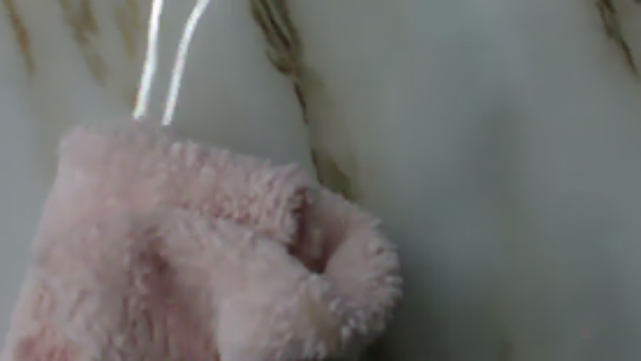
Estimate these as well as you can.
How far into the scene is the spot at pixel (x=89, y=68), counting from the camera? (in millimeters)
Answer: ~299 mm
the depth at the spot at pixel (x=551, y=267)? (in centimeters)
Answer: ~29.6 cm
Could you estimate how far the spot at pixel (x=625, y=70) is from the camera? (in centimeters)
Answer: ~29.6 cm
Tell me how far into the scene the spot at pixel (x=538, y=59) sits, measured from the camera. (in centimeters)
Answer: ~29.6 cm
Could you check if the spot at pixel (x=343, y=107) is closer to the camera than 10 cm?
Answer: no
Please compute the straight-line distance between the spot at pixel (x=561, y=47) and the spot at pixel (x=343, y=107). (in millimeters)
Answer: ~64 mm
